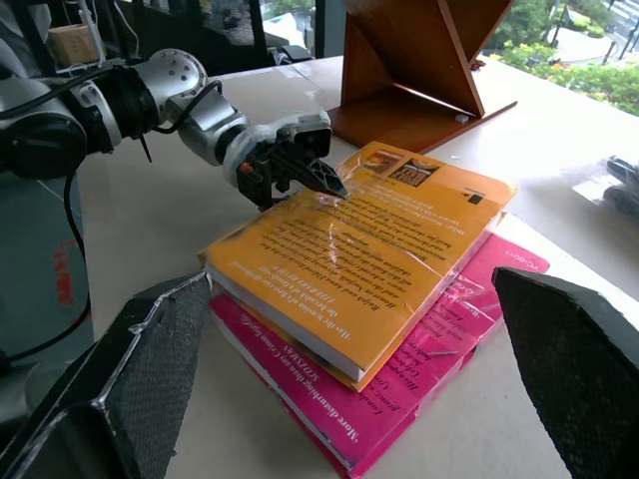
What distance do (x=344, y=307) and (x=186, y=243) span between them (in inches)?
7.32

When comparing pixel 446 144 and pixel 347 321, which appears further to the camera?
pixel 446 144

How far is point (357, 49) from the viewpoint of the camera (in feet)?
1.793

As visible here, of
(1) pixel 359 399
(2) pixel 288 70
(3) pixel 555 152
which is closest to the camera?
(1) pixel 359 399

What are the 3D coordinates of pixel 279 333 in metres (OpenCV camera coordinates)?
(-0.024, 0.063, 0.264)

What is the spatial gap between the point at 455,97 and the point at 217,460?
513mm

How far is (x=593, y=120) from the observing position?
0.557m

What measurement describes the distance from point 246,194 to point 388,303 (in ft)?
0.552

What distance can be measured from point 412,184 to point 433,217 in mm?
46

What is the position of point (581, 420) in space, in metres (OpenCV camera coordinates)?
(0.047, 0.032, 0.068)

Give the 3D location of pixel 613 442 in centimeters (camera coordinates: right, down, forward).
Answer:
(4.7, 3.2, 6.1)

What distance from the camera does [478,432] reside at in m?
0.236

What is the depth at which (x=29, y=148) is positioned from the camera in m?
0.287

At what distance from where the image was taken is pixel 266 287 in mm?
266

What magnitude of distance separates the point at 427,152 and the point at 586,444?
1.491 feet

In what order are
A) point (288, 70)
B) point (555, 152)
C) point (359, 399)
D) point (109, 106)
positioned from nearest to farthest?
1. point (359, 399)
2. point (109, 106)
3. point (555, 152)
4. point (288, 70)

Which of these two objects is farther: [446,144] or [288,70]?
[288,70]

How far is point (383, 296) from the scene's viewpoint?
0.839 ft

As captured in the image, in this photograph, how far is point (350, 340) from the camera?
232 millimetres

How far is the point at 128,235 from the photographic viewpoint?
14.84 inches

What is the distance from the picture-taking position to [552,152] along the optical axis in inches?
19.27

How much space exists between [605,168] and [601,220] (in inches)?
2.29
